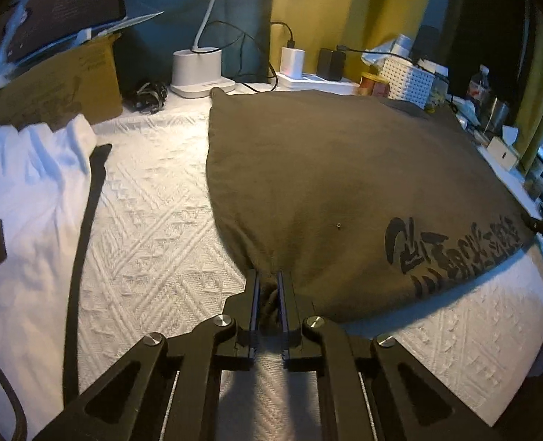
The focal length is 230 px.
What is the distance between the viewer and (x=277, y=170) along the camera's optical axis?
0.570ft

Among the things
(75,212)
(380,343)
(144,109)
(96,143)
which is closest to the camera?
(380,343)

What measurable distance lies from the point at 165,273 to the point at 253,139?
5.67 inches

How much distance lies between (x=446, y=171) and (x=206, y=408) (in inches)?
13.32

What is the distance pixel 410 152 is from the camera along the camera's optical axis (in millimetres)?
239

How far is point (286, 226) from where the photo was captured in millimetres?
140

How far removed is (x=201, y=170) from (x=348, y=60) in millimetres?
429

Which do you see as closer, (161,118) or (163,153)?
(163,153)

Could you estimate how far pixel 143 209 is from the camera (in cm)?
14.9

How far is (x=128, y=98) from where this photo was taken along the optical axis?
269 mm

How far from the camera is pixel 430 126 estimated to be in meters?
0.324

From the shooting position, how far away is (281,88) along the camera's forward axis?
1.170ft

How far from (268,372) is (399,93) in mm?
477

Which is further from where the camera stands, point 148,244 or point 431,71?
point 431,71

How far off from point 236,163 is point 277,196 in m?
0.052

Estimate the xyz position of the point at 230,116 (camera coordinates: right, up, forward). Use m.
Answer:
(-0.047, 0.119, 0.236)

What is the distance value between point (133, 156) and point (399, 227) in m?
0.245

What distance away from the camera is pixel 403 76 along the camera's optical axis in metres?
0.311

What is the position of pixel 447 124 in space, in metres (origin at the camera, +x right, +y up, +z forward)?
(0.394, 0.214, 0.354)

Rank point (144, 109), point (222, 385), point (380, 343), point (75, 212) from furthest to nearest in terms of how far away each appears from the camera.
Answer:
point (144, 109) > point (75, 212) > point (222, 385) > point (380, 343)

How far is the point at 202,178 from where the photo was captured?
7.00 inches

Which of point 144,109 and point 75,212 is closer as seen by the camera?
point 75,212

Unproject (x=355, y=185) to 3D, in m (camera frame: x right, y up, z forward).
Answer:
(0.067, 0.028, 0.170)
